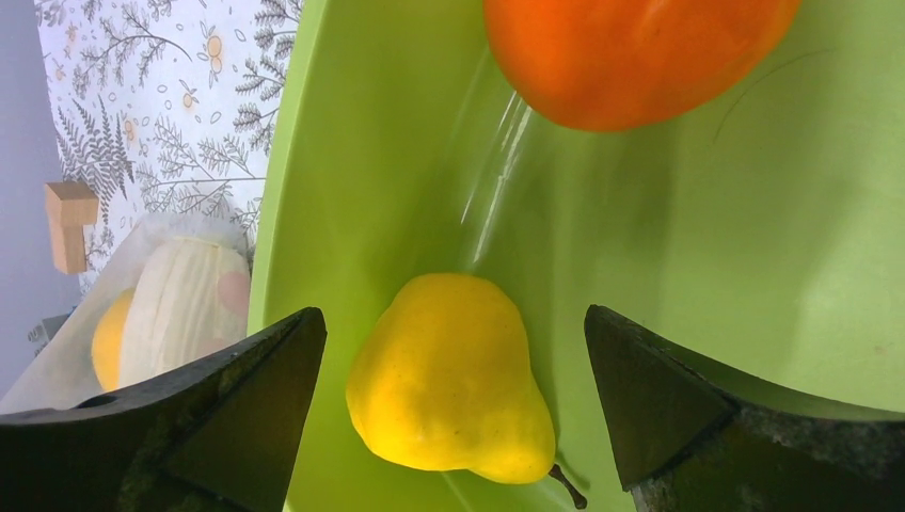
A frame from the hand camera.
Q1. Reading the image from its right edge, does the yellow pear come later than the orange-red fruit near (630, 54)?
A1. Yes

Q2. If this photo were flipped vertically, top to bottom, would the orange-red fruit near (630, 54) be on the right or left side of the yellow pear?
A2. Right

